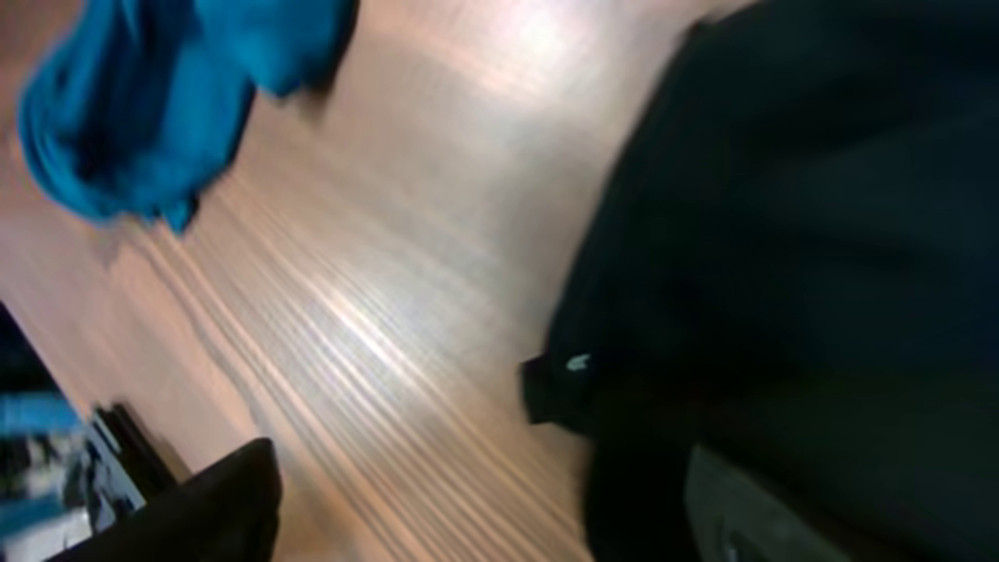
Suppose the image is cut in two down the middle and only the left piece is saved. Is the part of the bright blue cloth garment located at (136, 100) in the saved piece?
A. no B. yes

B

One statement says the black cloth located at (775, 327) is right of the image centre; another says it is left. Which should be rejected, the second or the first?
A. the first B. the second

B

